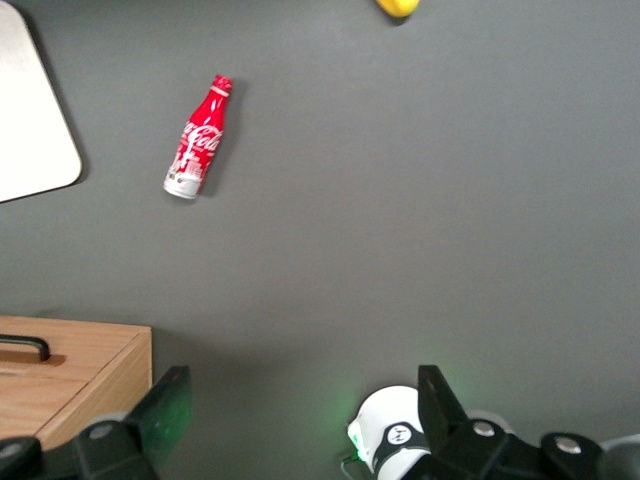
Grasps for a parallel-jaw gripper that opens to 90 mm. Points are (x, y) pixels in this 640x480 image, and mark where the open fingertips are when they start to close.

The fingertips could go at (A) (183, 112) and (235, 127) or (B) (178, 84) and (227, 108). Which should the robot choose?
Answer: A

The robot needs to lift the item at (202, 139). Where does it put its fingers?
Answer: [[182, 127], [224, 148]]

